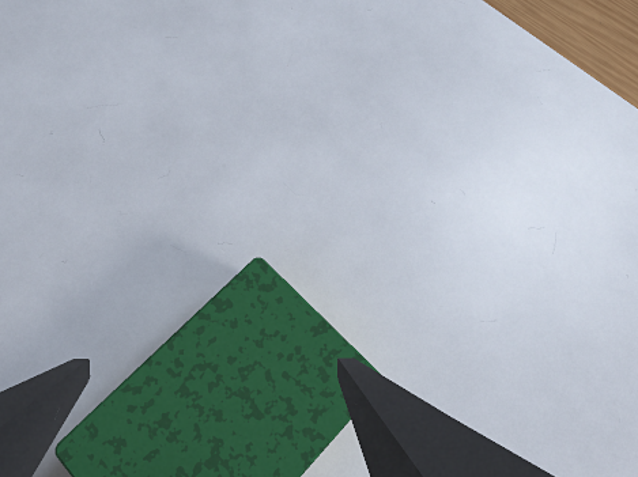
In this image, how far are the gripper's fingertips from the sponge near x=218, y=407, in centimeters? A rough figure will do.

Around 7 cm to the sponge near x=218, y=407.

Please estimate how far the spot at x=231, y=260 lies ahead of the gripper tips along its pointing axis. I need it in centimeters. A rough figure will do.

The spot at x=231, y=260: 12 cm.

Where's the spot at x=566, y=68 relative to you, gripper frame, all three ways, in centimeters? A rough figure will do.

Shift 19 cm right, 11 cm up and 17 cm forward.

